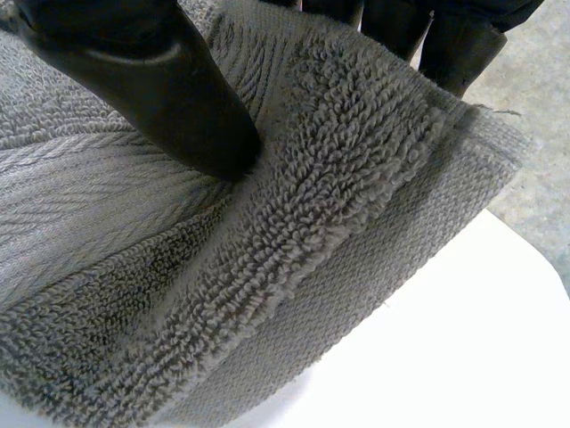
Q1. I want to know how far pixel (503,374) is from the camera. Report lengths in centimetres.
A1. around 32.8 centimetres

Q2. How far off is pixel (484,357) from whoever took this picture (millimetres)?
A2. around 331 millimetres

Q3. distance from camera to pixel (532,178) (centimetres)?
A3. around 52.9 centimetres

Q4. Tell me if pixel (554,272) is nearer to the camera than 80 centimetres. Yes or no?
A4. yes

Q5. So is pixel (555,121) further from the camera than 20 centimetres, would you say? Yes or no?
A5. yes

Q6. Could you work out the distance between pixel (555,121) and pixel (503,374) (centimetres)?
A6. around 37.2 centimetres

